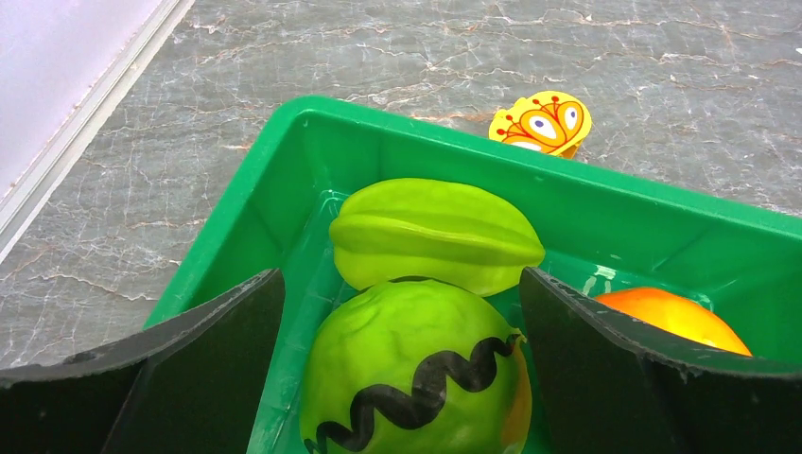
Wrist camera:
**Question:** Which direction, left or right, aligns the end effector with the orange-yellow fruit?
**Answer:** right

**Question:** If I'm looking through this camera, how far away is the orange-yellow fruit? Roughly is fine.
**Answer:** 15 cm

